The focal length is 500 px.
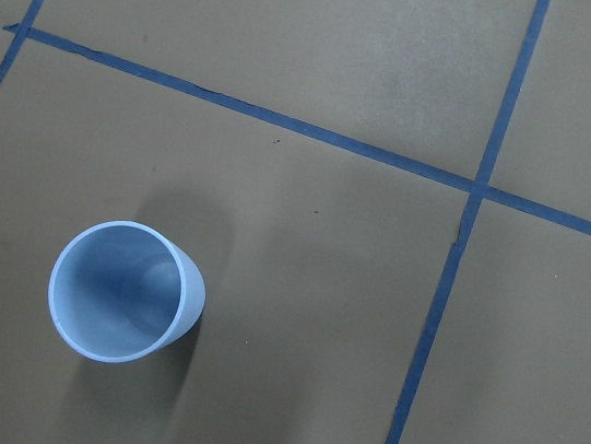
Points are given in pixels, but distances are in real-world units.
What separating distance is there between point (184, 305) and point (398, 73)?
0.823ft

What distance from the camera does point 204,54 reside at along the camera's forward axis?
413 mm

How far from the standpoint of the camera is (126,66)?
0.415 meters

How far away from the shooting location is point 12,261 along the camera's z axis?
0.390m

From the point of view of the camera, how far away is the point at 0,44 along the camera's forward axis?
423 mm

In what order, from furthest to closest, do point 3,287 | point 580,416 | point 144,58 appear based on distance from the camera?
point 144,58 > point 3,287 > point 580,416

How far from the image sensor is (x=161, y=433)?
1.192 ft

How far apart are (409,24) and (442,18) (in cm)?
2.8

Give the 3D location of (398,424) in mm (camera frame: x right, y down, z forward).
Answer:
(72, 143, 357)

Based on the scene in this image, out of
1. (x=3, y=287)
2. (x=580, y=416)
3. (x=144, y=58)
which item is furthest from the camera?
(x=144, y=58)

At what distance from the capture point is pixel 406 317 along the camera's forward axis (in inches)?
14.55

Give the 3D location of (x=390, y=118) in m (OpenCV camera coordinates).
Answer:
(0.074, -0.081, 0.396)

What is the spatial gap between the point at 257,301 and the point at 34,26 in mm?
300

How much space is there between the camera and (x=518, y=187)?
1.254 ft

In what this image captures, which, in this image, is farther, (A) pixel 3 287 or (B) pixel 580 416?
(A) pixel 3 287

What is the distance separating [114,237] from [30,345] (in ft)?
0.459

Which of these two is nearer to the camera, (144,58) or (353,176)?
(353,176)

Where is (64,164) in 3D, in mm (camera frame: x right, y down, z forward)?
(-184, -46, 402)

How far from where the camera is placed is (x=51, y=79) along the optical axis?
415 mm

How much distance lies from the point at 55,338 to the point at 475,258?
320 mm

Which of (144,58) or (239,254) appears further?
(144,58)

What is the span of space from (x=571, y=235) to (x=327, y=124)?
20.0 cm

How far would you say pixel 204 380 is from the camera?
368 millimetres
